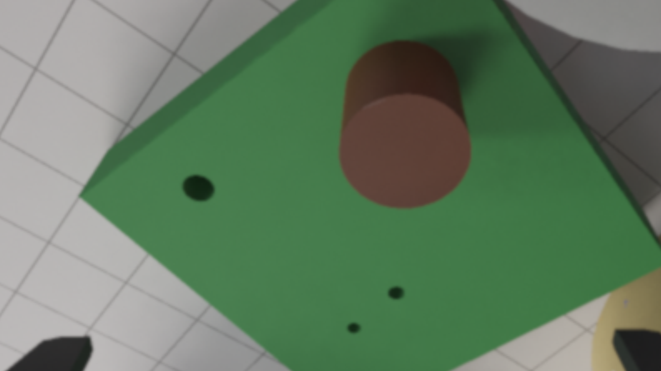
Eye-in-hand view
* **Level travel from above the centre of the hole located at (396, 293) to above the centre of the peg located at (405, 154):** 5.9 cm
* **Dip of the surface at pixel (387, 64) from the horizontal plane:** 90°
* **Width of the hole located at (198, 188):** 0.8 cm
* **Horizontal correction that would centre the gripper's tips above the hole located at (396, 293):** 3.2 cm
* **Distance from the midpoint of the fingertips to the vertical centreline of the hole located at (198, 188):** 4.0 cm
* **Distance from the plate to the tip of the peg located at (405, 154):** 2.6 cm
